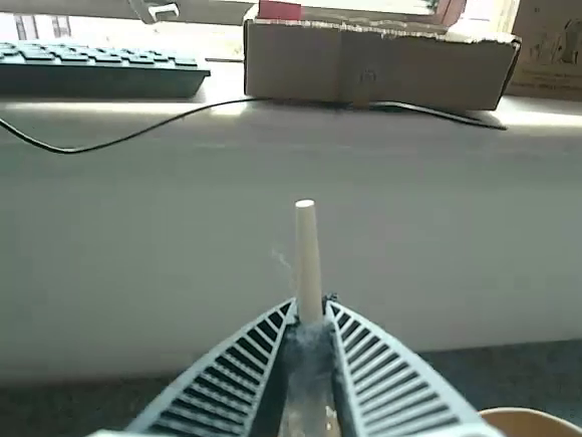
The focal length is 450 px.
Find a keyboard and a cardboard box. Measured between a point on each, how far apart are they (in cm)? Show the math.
Keyboard: at (36, 69), depth: about 27.8 cm
Cardboard box: at (297, 60), depth: about 30.2 cm
Gap across the image: about 15.9 cm
Depth gap = 30.2 - 27.8 = 2.4 cm
Total distance = sqrt(gap across the image^2 + depth gap^2) = sqrt(15.9^2 + 2.4^2) = 16.1 cm
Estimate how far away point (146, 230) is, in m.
0.366
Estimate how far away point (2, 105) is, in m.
0.272
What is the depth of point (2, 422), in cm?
38.5
